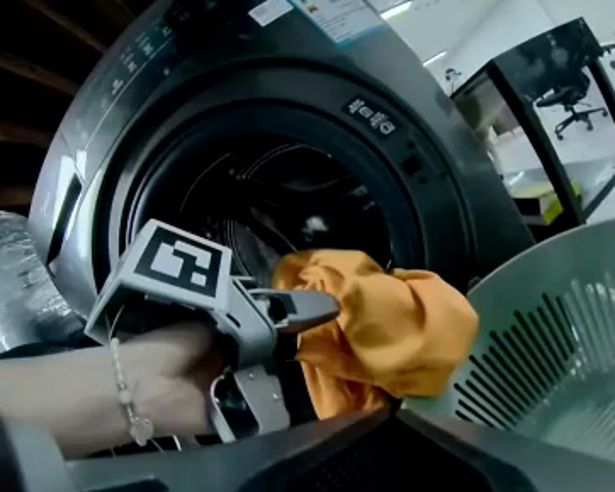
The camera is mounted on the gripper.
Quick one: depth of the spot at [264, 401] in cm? 15.2
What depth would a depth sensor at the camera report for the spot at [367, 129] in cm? 25.7
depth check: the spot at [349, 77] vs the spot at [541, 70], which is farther spot at [541, 70]
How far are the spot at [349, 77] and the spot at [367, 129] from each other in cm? 5.7
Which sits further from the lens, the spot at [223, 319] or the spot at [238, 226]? spot at [238, 226]
